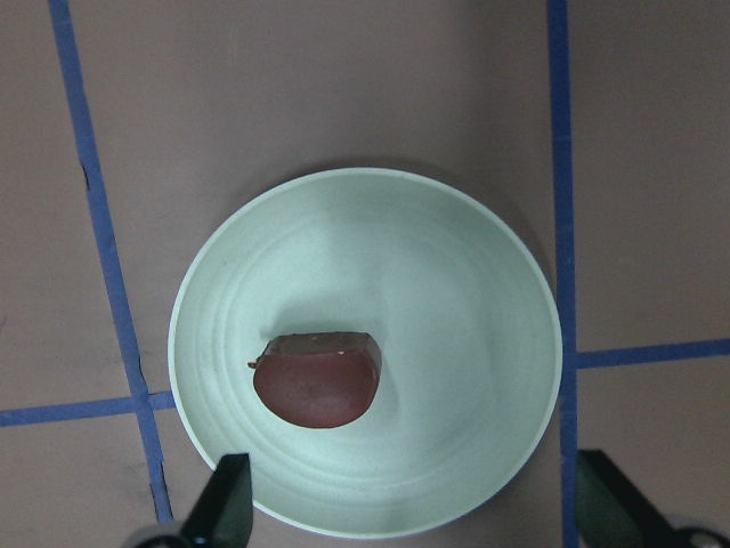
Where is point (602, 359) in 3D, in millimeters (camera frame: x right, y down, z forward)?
(130, 48, 294)

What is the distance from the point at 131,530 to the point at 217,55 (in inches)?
10.97

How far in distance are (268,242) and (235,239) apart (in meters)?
0.018

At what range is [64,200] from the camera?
278 mm

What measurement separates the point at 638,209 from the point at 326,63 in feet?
0.582

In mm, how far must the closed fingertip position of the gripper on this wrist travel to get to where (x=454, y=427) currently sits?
144

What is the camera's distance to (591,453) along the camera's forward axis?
0.459 feet

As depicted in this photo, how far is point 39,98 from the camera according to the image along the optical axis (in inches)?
10.52

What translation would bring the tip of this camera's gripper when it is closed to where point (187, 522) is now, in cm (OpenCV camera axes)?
(-5.1, -0.5, -4.8)

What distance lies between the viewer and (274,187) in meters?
0.275

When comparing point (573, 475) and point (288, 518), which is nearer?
point (288, 518)

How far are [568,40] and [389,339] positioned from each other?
177 millimetres

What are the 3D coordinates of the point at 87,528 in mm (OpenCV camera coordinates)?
(-172, 155, 319)

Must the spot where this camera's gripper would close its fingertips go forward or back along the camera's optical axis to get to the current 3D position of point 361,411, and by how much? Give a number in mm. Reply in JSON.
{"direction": "forward", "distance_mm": 97}

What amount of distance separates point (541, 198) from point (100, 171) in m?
0.230

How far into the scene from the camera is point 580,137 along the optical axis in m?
0.269

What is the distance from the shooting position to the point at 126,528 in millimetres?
319

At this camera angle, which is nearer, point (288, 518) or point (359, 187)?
point (359, 187)

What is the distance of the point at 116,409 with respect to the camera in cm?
30.2

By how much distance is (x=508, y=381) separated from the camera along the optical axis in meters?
0.287

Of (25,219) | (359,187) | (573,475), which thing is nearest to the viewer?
(359,187)

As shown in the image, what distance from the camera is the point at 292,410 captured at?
0.258 m

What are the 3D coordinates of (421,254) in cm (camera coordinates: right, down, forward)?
(2.7, -1.0, 27.8)

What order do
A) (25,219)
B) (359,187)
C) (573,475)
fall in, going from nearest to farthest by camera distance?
(359,187) → (25,219) → (573,475)

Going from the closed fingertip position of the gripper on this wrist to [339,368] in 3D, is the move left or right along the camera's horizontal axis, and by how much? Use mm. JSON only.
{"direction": "left", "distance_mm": 27}

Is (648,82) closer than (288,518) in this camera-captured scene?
Yes

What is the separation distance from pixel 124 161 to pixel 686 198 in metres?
0.293
